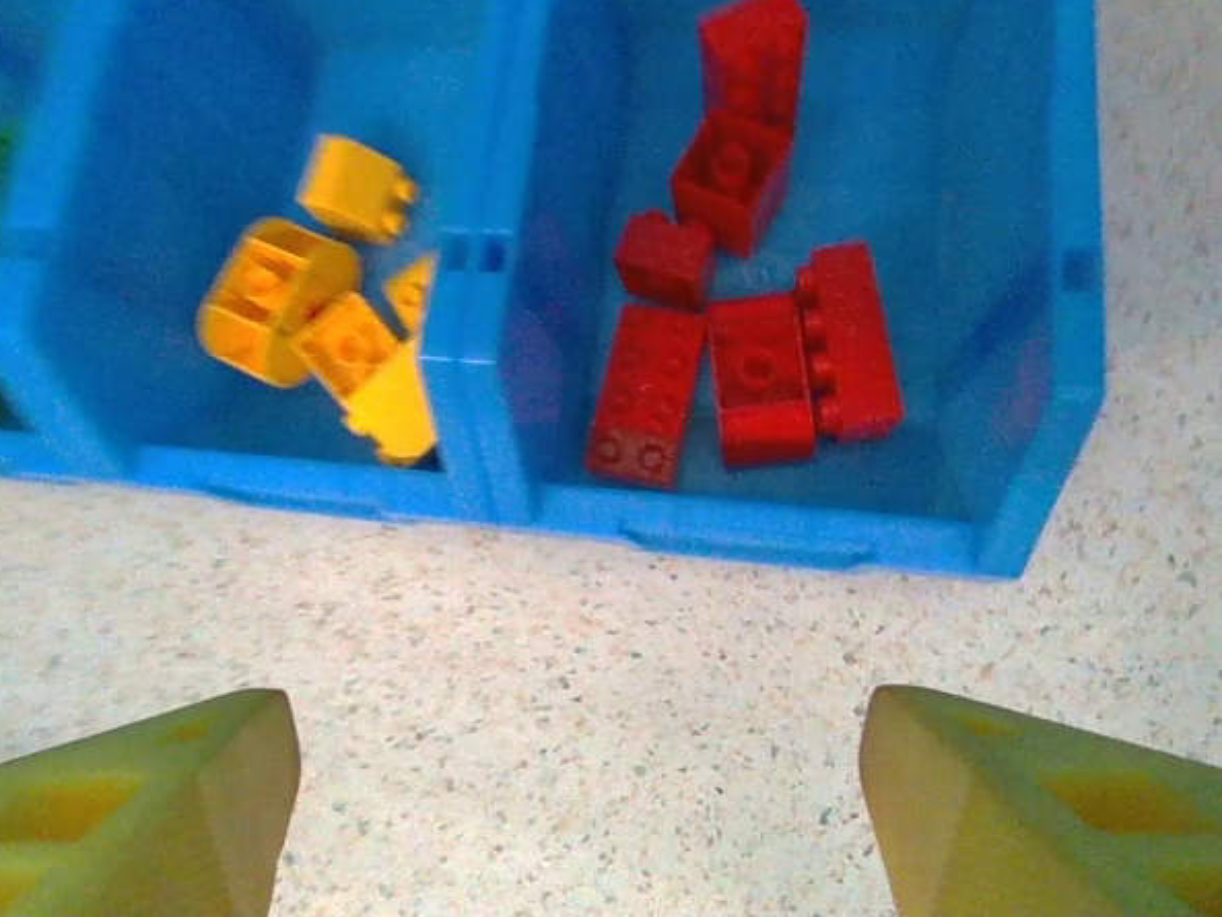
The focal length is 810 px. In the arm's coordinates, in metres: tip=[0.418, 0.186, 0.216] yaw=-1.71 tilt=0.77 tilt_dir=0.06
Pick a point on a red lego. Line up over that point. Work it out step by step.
Red lego: pixel (648, 396)
Spot straight below the gripper: (687, 688)
Error right in the image ~ -0.007 m
Error up in the image ~ 0.101 m
Image right, in the arm's axes = (cos(yaw), sin(yaw)) = (cos(-1.71), sin(-1.71)) = (-0.139, -0.990)
Image up, in the arm's axes = (-sin(yaw), cos(yaw)) = (0.990, -0.139)
Move = error right * image right + error up * image up = -0.007 * (-0.139, -0.990) + 0.101 * (0.990, -0.139) = (0.101, -0.007) m
Target = tip + move = (0.418, 0.186) + (0.101, -0.007) = (0.519, 0.179) m
Distance to move = sqrt(0.101**2 + (-0.007)**2) = 0.101 m
Lined up already (within 0.02 m)? 0.101 >= 0.02, so no
